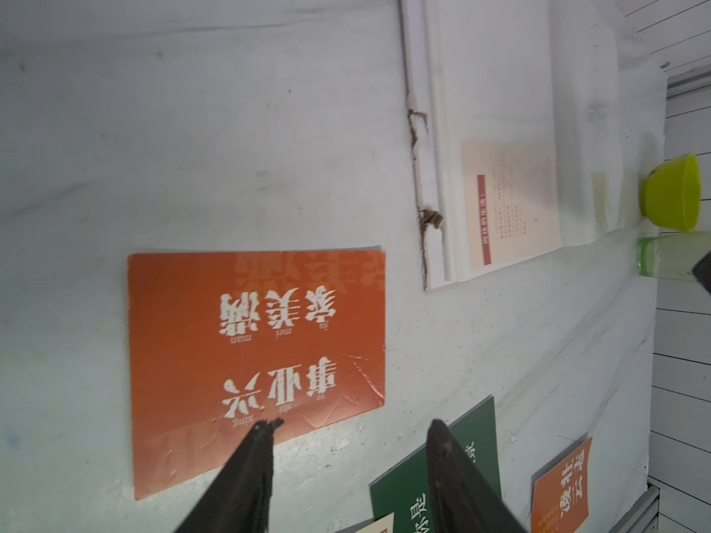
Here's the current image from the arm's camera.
Which direction, right or left as seen in the image, should the green card at 397,491 be nudged to get it closer to the orange card at 257,331?
Answer:
left
A scanner reads this picture one horizontal line at a time, beginning with the top line. Which of the orange card at 257,331 or the green card at 397,491 does it reach first?
Answer:
the orange card
From the camera's angle, does the orange card at 257,331 head right if it's pushed at the green card at 397,491?
Answer:
yes
